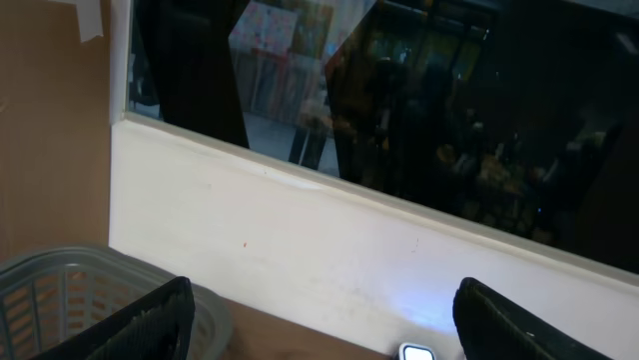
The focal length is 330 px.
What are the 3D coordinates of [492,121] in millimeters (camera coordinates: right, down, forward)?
(327, -113, 615)

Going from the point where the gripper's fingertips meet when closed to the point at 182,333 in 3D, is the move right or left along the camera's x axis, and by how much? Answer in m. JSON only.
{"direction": "left", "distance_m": 0.037}

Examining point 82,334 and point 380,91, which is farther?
point 380,91

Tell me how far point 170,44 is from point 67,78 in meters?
0.196

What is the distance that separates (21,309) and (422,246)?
2.177ft

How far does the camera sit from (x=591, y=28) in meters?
0.541

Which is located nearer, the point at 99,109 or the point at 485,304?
the point at 485,304

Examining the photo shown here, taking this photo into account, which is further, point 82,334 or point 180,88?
point 180,88

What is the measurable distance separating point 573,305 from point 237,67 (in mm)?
847

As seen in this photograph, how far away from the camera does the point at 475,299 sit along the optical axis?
8.3cm

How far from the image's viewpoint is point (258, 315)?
79.0 cm

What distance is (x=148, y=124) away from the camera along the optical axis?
707mm

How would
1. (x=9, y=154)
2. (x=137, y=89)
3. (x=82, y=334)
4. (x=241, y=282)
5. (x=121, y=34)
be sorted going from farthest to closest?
(x=241, y=282) → (x=137, y=89) → (x=121, y=34) → (x=9, y=154) → (x=82, y=334)

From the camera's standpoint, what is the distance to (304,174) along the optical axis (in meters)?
0.689

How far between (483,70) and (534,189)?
0.260m

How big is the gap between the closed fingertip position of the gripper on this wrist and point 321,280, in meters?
0.680

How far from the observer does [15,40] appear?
1.519ft

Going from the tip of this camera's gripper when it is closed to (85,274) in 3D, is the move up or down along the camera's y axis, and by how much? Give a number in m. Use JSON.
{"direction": "down", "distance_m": 0.105}

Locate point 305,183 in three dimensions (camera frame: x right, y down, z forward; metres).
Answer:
(-0.034, 0.006, 0.676)

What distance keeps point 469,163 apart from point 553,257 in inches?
10.10

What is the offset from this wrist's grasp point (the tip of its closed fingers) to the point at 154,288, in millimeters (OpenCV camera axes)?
(-237, 119, 363)

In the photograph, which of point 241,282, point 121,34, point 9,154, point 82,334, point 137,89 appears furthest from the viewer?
point 241,282

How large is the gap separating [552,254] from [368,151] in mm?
429

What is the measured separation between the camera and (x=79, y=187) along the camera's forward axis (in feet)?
2.142

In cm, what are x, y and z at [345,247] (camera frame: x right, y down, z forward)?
(5.3, 14.5, 70.7)

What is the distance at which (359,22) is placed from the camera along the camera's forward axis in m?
0.596

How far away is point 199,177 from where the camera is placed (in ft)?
2.322
